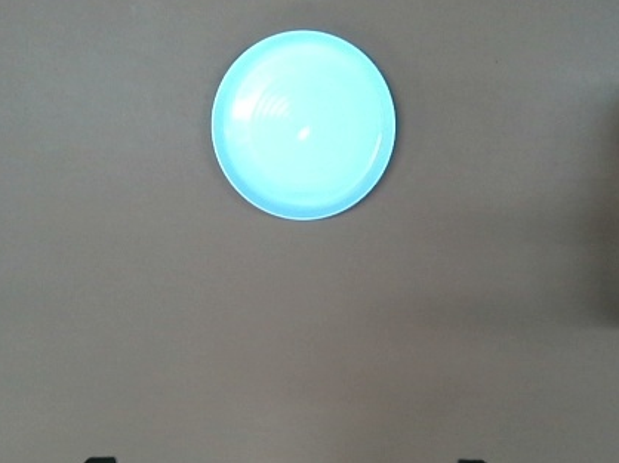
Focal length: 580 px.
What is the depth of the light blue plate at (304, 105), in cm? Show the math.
Actual size: about 18.5 cm
Edge pixels: (303, 31), (303, 219)
Size in pixels = 219 - 31 = 188 px
Distance from the camera = focal length * actual size / size in pixels = 580 * 18.5 / 188 = 57.1 cm
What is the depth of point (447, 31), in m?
0.566
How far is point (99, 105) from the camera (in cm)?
59.7
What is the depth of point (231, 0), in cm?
56.9
